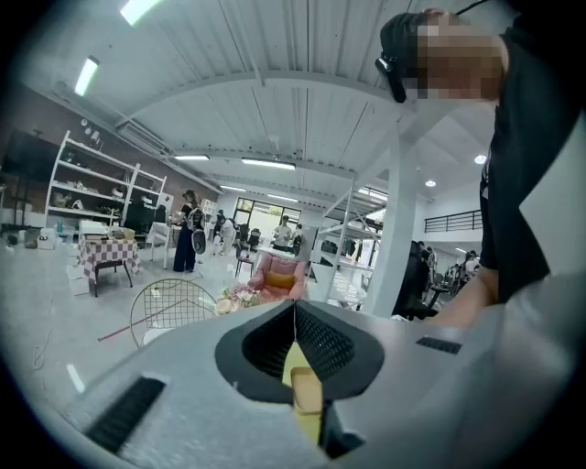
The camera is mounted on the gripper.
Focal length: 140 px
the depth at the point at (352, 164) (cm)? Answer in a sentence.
The point at (352, 164) appears at a camera distance of 263.4 cm.

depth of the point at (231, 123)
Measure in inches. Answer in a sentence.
Seen from the camera, the point at (231, 123) lies at a depth of 81.3 in.

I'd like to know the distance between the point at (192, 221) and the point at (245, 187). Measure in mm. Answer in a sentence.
The point at (192, 221) and the point at (245, 187) are 2648 mm apart.

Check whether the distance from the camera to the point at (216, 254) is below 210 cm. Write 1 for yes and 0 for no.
0

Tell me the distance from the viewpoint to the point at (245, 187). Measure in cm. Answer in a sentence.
The point at (245, 187) appears at a camera distance of 454.2 cm.

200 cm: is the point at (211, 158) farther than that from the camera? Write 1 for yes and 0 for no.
1

